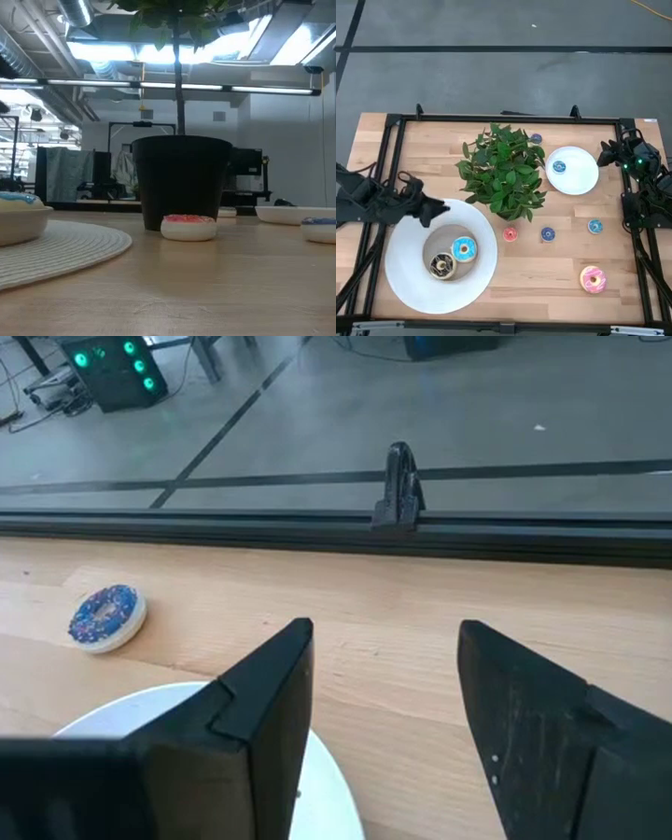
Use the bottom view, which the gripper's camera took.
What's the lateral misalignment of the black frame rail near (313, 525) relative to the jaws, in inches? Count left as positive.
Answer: 1.2
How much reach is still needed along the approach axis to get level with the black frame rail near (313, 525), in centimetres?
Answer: 21.2
